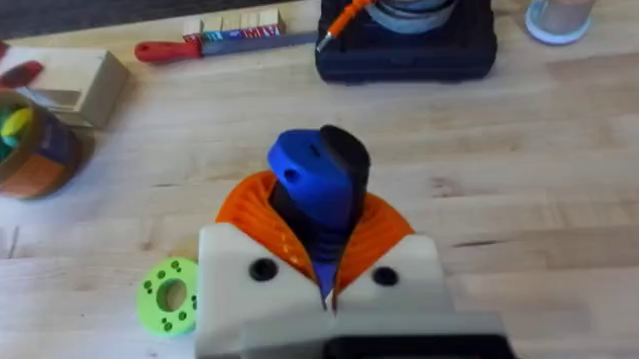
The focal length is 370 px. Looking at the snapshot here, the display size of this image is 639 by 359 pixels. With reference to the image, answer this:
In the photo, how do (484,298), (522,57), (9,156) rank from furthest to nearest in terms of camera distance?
(522,57)
(9,156)
(484,298)

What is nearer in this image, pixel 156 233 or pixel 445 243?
pixel 445 243

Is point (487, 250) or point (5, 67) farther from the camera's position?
point (5, 67)

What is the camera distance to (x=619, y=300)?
0.375 metres

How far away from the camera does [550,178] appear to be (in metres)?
0.431

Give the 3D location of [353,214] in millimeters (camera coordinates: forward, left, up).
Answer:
(165, -15, -16)

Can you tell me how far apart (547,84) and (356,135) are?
25.8 cm

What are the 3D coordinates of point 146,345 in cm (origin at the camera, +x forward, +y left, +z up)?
(43.3, 20.0, -19.3)

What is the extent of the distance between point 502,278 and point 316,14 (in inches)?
18.11

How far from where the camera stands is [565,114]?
18.02 inches

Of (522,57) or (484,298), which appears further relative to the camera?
(522,57)

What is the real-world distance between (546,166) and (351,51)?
0.904 ft

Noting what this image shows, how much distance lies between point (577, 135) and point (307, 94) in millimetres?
350

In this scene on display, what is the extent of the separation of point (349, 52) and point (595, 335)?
41.0cm

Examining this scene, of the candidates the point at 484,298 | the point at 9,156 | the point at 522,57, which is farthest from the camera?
the point at 522,57

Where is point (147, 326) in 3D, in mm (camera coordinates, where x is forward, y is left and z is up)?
(421, 194, -166)

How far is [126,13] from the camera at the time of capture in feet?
6.862

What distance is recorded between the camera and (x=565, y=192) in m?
0.422

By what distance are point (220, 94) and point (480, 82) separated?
14.53 inches

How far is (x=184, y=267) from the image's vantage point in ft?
1.442

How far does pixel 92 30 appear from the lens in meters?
0.645

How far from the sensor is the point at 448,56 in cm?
45.1

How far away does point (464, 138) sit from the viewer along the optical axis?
466mm
